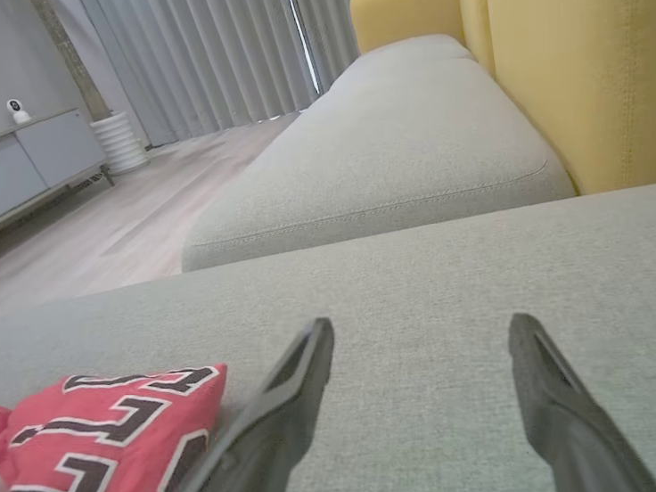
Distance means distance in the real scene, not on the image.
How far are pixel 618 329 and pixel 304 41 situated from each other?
3.724 metres

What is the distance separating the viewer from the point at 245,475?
0.068 metres

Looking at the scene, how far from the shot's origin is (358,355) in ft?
0.774

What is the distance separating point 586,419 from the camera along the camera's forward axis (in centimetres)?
6.5

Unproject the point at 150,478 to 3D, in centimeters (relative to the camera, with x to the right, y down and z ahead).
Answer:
(-6.9, 9.1, 17.8)

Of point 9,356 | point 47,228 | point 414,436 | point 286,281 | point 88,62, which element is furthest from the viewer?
point 88,62

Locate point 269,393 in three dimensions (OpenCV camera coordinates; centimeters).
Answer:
(-1.1, 2.8, 8.5)

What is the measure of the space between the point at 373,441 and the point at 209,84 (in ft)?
13.188

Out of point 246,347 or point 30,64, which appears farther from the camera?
point 30,64

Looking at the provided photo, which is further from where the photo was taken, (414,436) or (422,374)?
(422,374)

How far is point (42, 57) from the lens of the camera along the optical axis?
324.9 centimetres

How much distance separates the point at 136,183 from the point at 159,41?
138.8 cm

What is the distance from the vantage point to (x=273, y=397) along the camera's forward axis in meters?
0.084

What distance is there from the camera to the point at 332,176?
2.104 feet

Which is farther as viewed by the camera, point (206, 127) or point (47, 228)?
point (206, 127)

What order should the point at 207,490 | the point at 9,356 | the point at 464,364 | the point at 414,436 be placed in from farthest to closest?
the point at 9,356, the point at 464,364, the point at 414,436, the point at 207,490

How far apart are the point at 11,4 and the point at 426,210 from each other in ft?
11.628

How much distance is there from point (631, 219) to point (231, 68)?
386.1 cm

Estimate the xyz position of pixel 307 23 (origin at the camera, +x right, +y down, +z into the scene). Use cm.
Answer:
(-12.7, -163.3, 351.2)

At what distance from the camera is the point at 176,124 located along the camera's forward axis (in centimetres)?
405.6

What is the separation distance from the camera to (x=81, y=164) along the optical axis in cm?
300.7

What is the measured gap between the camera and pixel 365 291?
0.970 feet

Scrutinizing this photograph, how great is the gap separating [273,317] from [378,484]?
15.7 cm
